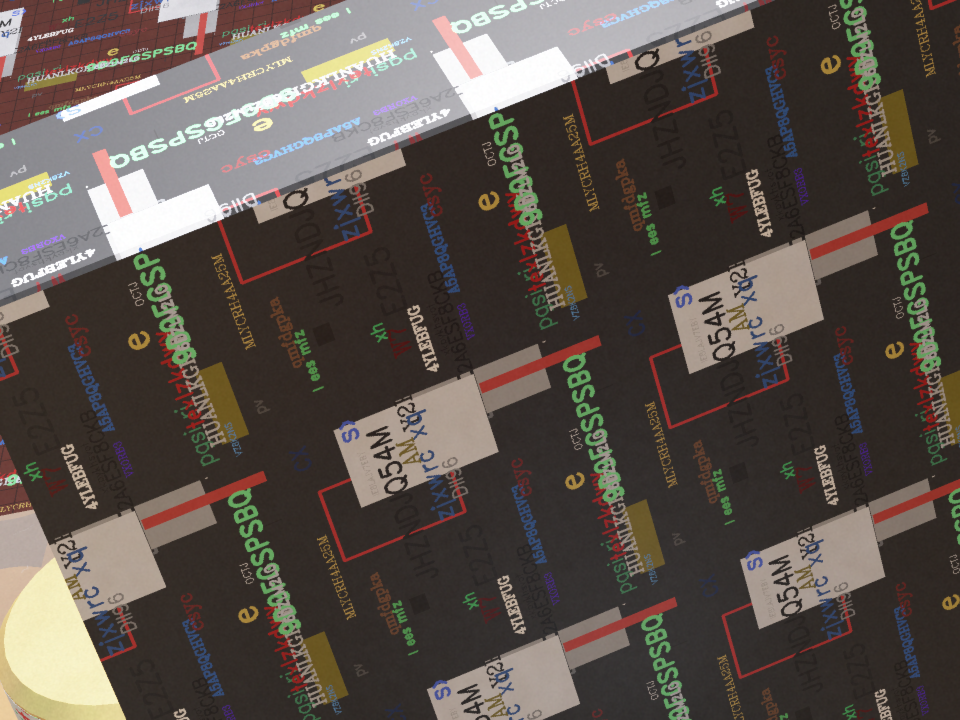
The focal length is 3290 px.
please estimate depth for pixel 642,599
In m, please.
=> 0.612 m.
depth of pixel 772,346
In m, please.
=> 0.590 m.
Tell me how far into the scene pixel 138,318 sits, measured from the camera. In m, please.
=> 0.546 m.
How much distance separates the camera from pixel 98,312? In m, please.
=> 0.543 m.
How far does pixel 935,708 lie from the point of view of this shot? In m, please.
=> 0.650 m.
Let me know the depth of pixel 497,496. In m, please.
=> 0.589 m.
